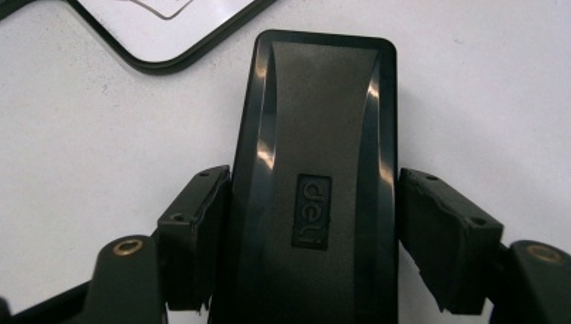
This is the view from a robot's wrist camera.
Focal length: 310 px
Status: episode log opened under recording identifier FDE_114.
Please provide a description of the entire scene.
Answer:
A black object with glossy sides and the word "deli" on its matte central panel is positioned between two black gripper jaws. The surface behind it is plain and pale. Part of a light panel with a black border is visible at the upper left.
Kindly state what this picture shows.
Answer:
The picture shows a black, deli-branded object between the two dark jaws of a gripper, above a pale surface.
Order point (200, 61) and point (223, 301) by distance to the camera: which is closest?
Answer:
Point (223, 301)
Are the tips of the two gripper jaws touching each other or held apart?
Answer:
The tips of the two jaws are held apart.
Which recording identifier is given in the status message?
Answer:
The recording identifier is FDE_114.
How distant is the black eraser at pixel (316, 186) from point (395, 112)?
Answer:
3.0cm
